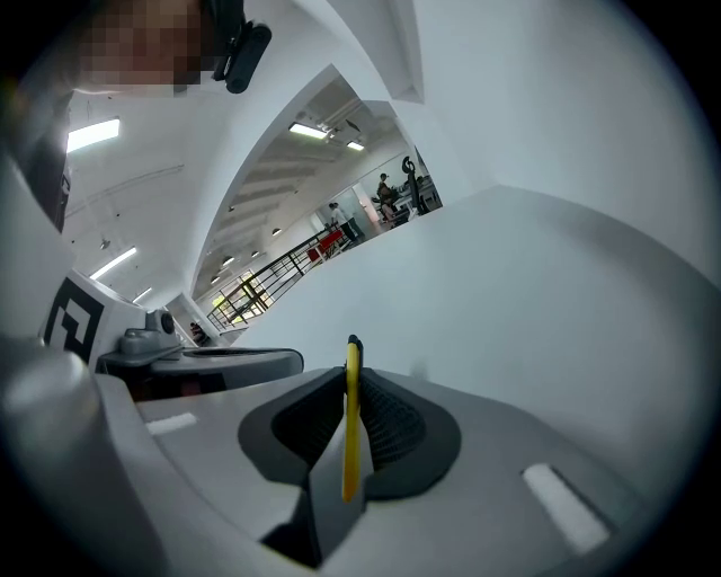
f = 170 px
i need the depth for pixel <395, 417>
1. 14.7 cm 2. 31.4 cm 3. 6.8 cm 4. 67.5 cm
3.

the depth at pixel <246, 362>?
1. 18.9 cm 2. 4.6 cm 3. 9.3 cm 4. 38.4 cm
3.

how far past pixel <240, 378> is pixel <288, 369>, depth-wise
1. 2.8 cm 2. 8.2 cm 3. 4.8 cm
1.

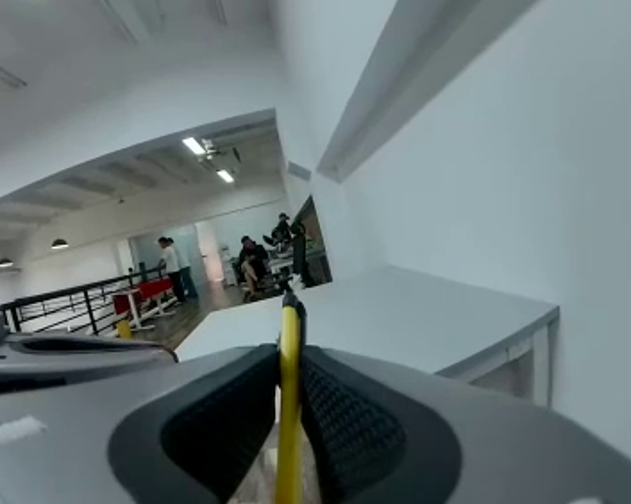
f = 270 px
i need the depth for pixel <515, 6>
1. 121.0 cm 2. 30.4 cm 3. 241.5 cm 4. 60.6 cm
2.

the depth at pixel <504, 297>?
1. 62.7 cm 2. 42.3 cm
1.

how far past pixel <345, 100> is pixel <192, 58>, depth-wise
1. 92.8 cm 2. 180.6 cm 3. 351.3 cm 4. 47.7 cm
1.

